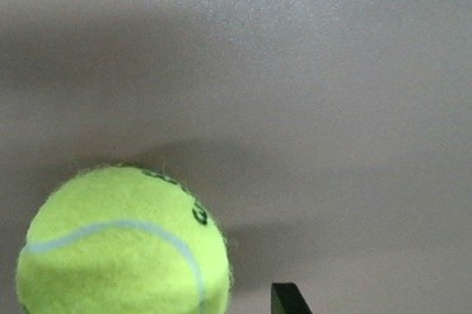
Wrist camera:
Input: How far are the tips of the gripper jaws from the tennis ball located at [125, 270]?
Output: 36mm
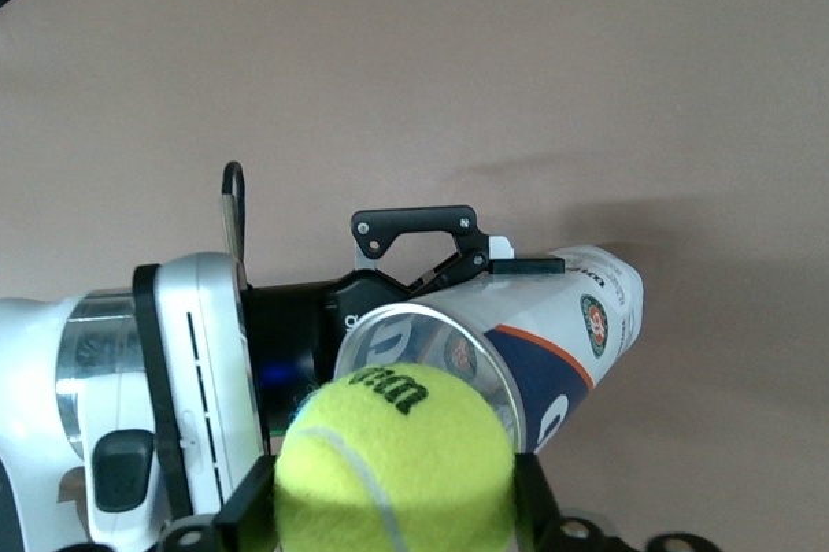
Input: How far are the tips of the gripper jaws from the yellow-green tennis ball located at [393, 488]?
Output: 49mm
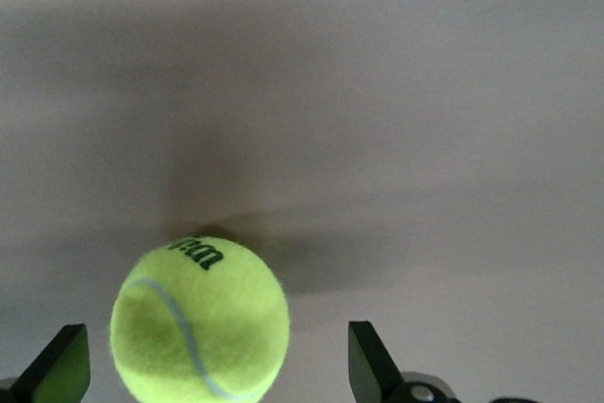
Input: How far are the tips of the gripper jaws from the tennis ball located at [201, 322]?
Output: 30mm
